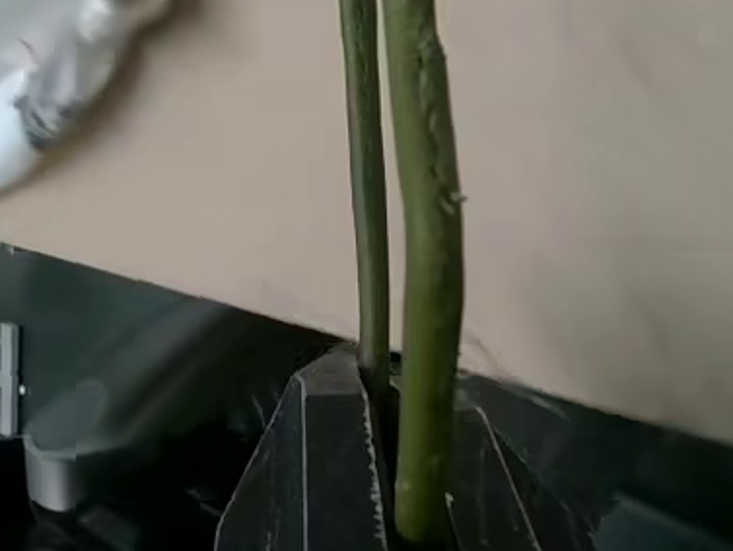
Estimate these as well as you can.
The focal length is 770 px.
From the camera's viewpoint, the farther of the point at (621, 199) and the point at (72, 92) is the point at (72, 92).
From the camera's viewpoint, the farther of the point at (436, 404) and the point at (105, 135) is the point at (105, 135).
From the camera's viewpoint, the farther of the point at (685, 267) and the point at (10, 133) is the point at (10, 133).
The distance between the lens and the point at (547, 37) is 5 in.
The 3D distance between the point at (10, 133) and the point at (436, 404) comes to 9 in.
